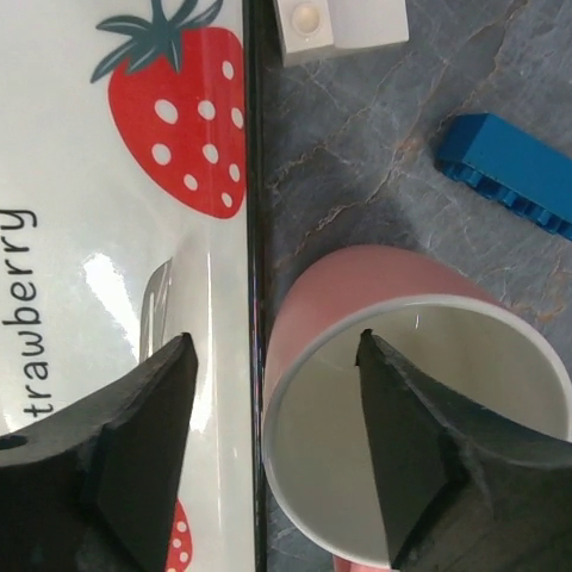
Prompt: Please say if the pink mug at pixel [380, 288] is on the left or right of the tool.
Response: Confirmed: right.

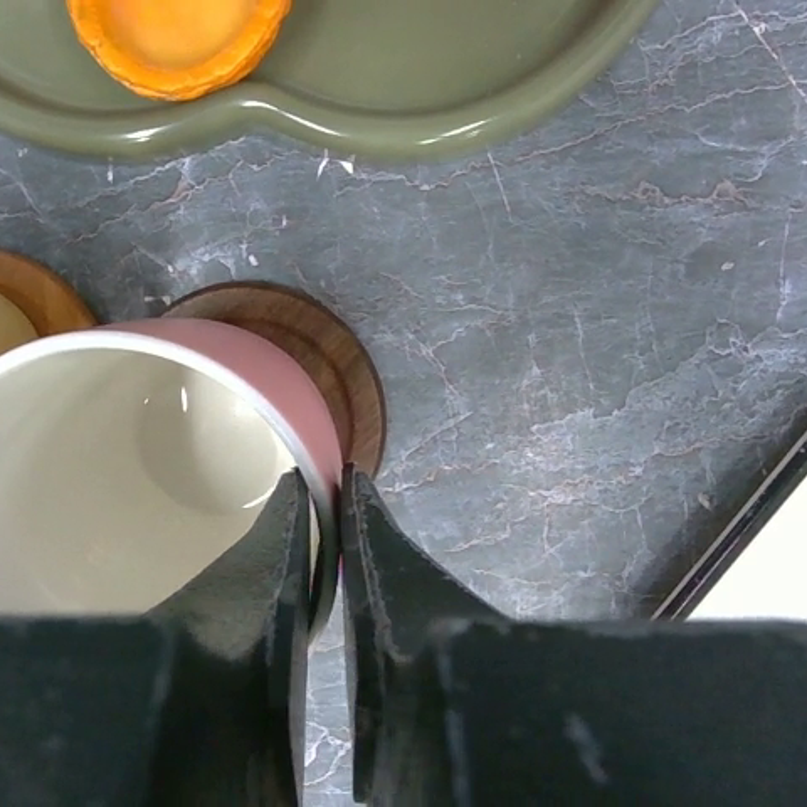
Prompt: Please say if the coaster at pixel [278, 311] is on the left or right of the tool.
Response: Confirmed: left.

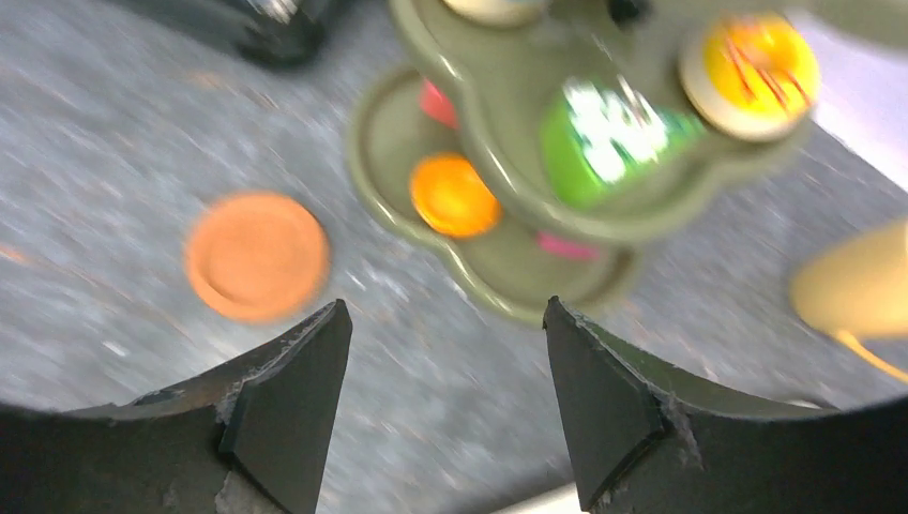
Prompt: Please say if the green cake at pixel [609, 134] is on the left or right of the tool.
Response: Confirmed: right.

